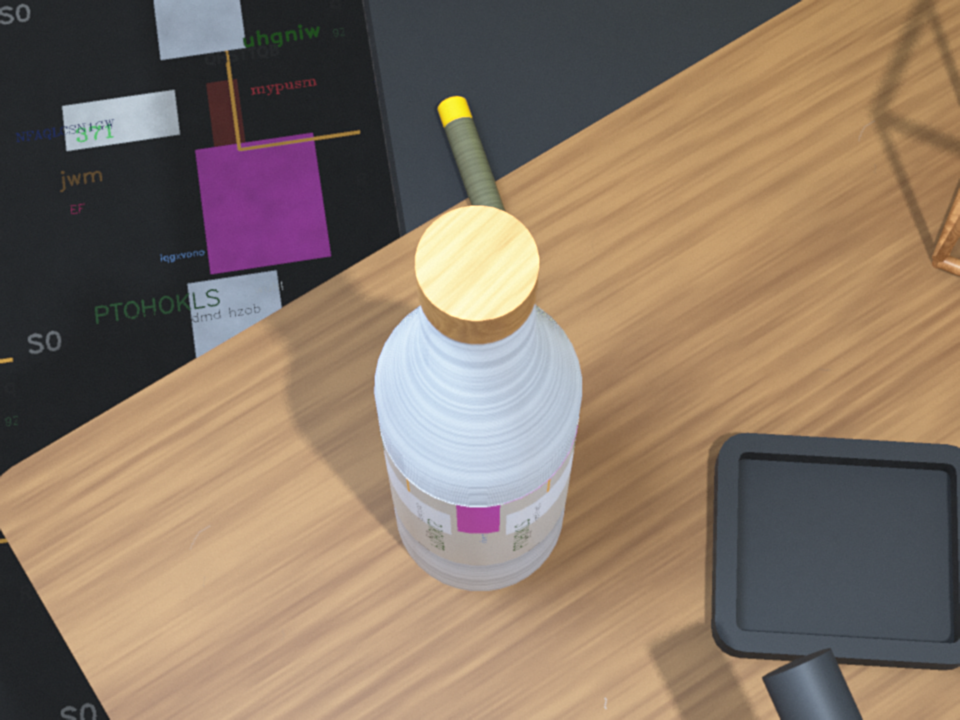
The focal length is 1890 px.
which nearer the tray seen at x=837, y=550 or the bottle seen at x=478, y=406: bottle
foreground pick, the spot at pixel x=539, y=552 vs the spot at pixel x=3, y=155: spot at pixel x=539, y=552
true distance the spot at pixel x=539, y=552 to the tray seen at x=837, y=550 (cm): 10.8
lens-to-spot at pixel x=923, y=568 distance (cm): 66.4
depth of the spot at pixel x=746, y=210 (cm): 71.4
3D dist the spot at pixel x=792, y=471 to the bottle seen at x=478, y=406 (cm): 20.5
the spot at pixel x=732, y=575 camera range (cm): 65.4
